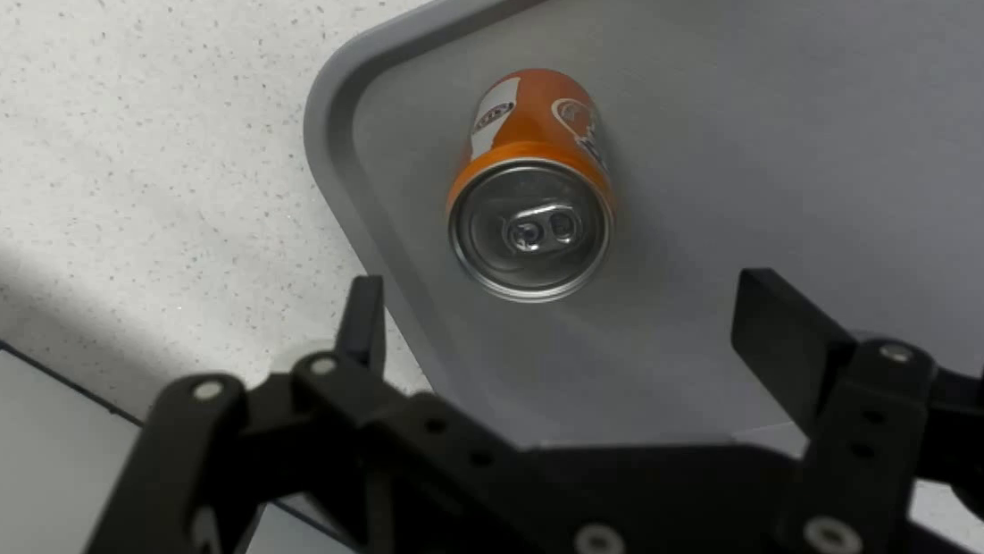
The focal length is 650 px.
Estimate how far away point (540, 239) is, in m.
0.213
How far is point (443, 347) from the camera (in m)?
0.363
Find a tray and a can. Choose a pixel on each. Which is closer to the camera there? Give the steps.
Tray: pixel (774, 38), depth ≈ 27.0 cm
Can: pixel (532, 195), depth ≈ 20.7 cm
Comparison: 20.7 < 27.0
Closer: can
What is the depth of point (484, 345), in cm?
36.7
